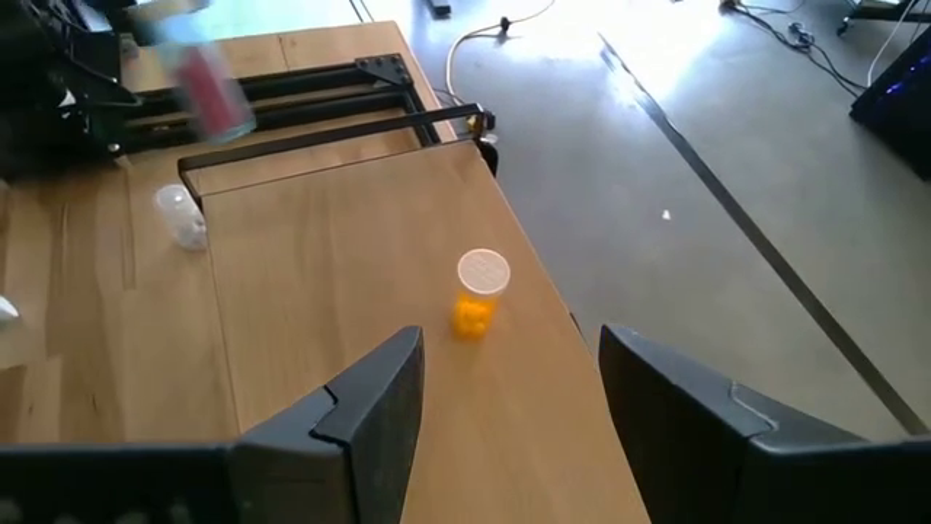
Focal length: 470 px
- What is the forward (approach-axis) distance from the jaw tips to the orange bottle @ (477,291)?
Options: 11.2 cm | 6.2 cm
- 11.2 cm
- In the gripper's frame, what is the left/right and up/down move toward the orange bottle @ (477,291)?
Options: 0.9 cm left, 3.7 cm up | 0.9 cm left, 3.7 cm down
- 0.9 cm left, 3.7 cm down
